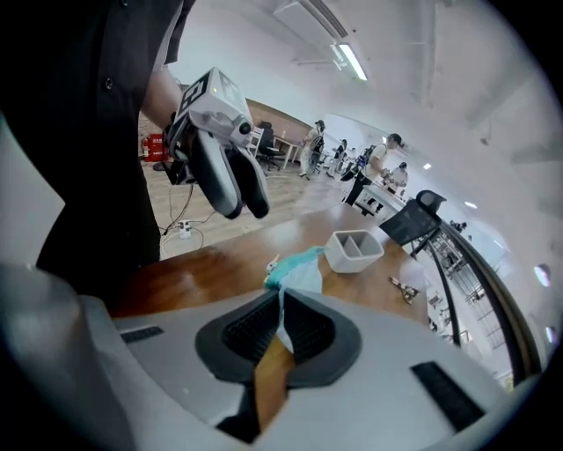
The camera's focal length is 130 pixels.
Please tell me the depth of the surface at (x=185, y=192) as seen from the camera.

Its depth is about 146.1 cm.

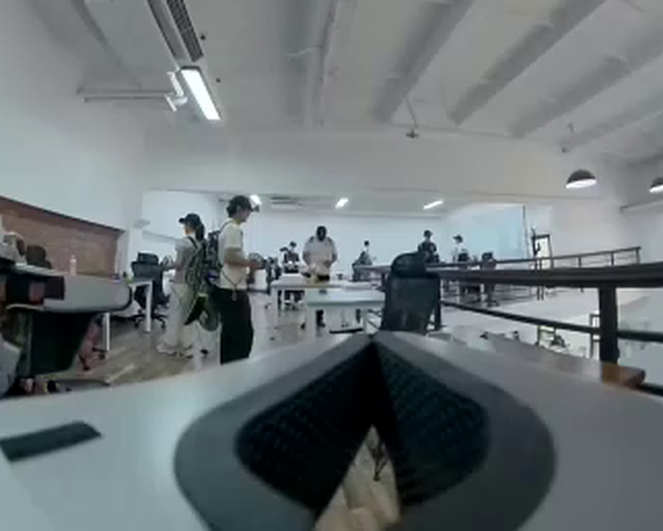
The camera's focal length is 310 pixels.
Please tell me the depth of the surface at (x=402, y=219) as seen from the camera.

Its depth is about 550.7 cm.

